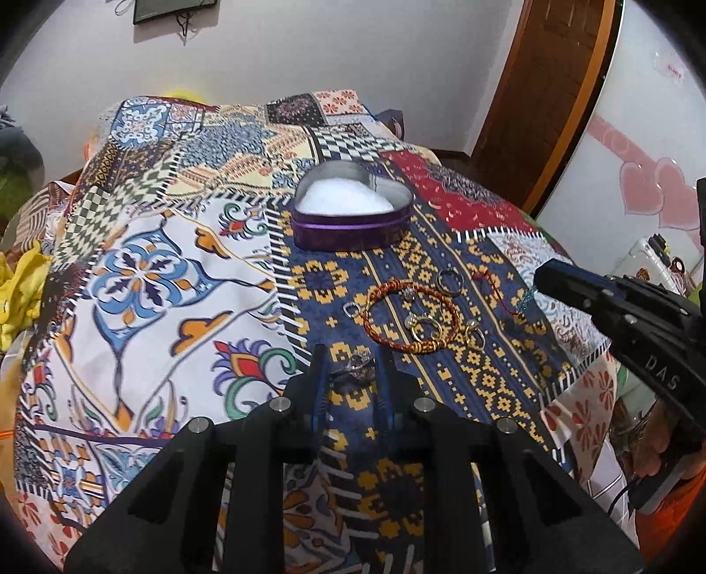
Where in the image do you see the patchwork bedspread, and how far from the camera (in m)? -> (154, 274), 0.14 m
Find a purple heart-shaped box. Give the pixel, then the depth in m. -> (353, 218), 0.19 m
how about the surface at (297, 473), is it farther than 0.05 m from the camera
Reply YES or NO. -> YES.
